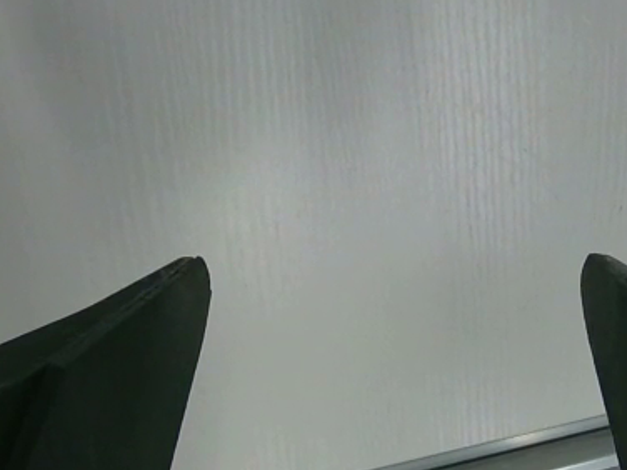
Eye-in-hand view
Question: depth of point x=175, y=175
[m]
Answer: 0.276

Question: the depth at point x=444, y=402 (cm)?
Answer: 33.9

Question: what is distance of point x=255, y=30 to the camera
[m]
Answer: 0.259

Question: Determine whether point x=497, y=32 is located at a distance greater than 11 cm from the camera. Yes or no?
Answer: Yes.

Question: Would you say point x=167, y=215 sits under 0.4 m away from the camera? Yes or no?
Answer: Yes.

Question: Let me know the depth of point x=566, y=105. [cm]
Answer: 29.0

